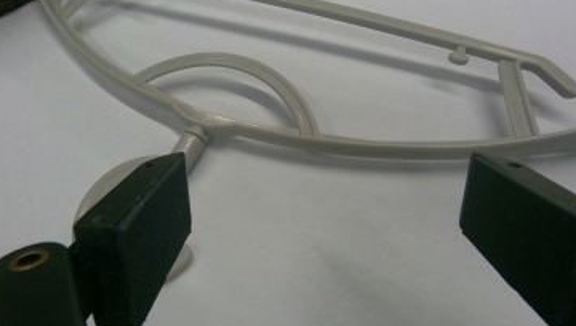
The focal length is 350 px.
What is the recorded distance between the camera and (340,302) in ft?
0.473

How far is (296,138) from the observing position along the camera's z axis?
0.185 metres

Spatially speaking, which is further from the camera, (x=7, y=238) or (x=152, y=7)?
(x=152, y=7)

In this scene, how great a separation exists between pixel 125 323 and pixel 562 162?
0.199 meters

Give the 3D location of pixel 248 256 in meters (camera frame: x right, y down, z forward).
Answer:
(-0.018, 0.042, 0.157)

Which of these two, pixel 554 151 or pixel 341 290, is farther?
pixel 554 151

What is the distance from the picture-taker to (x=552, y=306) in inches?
2.70

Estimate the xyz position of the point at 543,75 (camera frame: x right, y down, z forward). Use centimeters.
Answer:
(14.6, -5.0, 19.5)

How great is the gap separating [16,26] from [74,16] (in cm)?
4.4

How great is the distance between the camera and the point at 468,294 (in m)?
0.142

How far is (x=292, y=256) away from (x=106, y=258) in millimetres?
101

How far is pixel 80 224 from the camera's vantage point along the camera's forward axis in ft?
0.210

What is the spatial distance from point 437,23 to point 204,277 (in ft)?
0.711

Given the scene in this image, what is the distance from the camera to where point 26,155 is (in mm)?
199

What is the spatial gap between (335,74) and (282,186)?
0.084m

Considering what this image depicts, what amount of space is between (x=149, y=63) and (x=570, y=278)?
24.1 cm

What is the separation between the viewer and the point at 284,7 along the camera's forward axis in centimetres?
25.6

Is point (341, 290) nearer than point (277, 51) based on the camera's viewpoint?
Yes

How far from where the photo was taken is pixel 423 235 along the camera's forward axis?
156 mm

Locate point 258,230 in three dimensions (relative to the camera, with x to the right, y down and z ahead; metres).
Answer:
(-0.014, 0.032, 0.163)

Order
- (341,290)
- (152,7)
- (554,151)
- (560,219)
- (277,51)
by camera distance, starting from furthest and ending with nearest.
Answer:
(152,7) > (277,51) > (554,151) > (341,290) > (560,219)

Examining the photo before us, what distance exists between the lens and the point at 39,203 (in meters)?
0.181

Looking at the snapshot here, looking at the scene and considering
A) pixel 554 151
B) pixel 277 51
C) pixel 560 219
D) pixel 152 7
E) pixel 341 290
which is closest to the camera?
pixel 560 219
